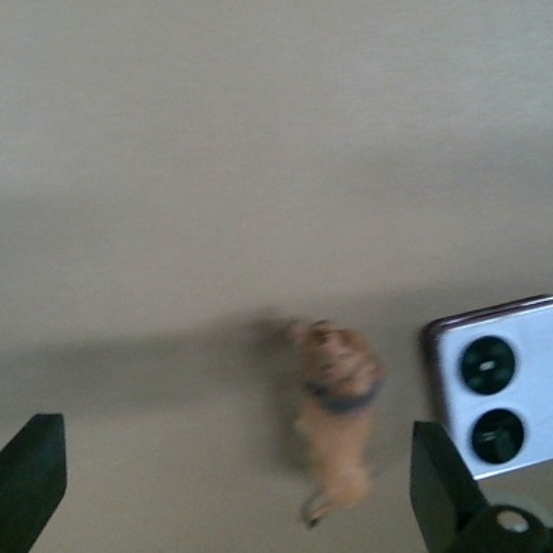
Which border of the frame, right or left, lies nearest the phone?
Right.

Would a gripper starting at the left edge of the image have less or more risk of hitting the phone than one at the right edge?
Less.

